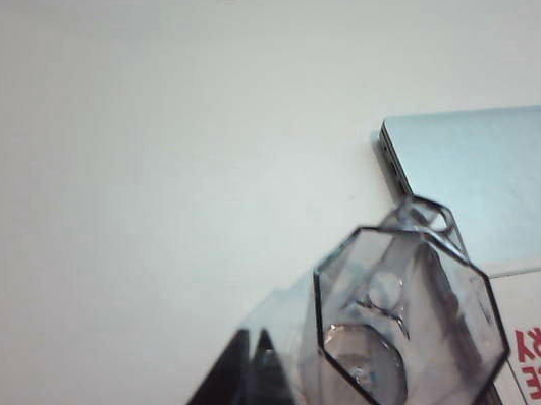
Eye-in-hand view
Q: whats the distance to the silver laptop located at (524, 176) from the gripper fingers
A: Approximately 309 millimeters
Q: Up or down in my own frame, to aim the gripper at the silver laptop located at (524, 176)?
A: Down
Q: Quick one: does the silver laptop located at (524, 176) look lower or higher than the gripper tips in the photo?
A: Higher
